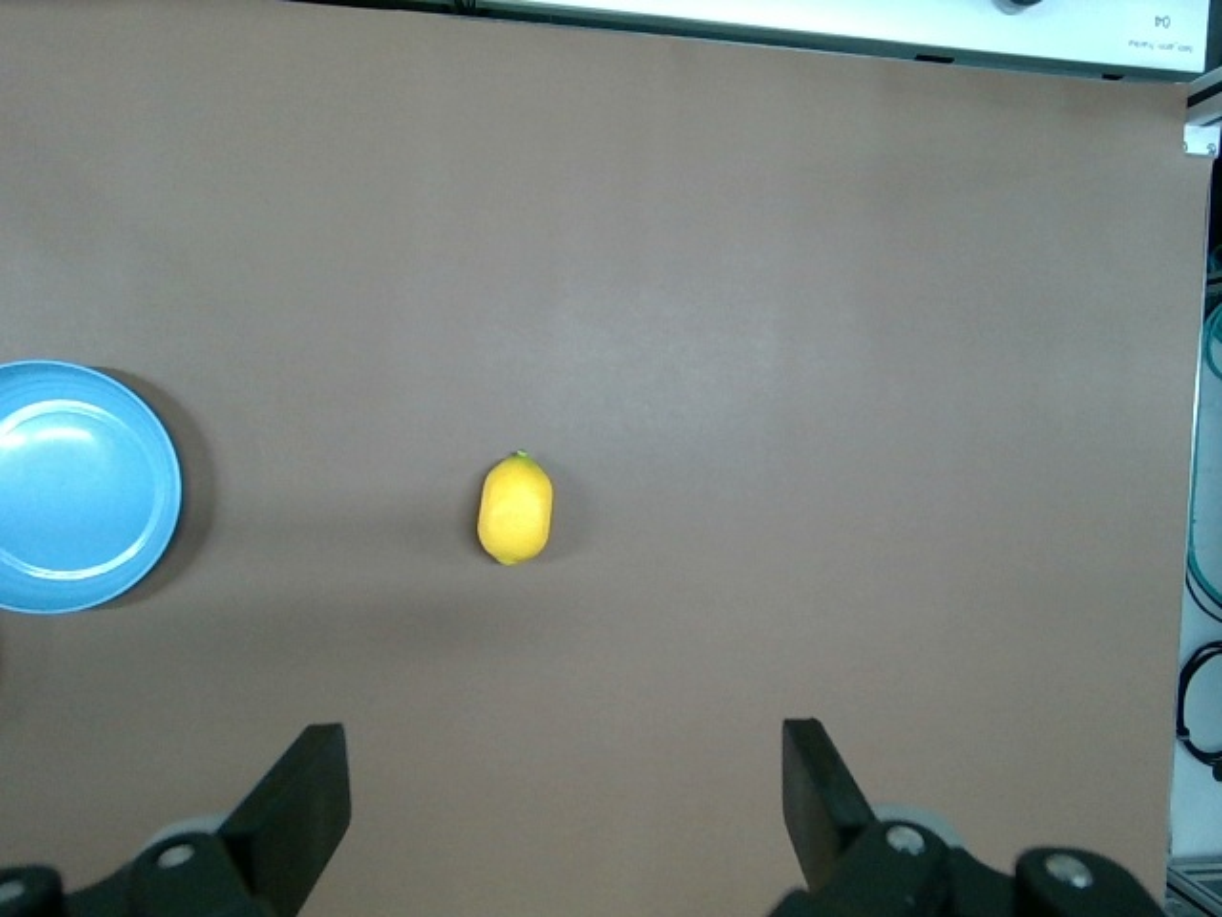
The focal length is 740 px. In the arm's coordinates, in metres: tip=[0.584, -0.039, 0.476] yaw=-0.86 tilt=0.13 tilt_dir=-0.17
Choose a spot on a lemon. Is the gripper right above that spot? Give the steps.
Lemon: at (516, 505)
Where the gripper would land: (544, 518)
Offset right in the image ≈ -0.021 m
Offset up in the image ≈ 0.012 m
Image right, in the arm's axes = (cos(yaw), sin(yaw)) = (cos(-0.86), sin(-0.86)) = (0.652, -0.758)
Image up, in the arm's axes = (-sin(yaw), cos(yaw)) = (0.758, 0.652)
Move = offset right × image right + offset up × image up = -0.021 × (0.652, -0.758) + 0.012 × (0.758, 0.652) = (-0.005, 0.024) m
Target = tip + move = (0.584, -0.039) + (-0.005, 0.024) = (0.579, -0.015) m
Distance to move = √((-0.005)² + 0.024²) = 0.025 m
Lined up (within 0.02 m)? 0.025 ≥ 0.02, so no
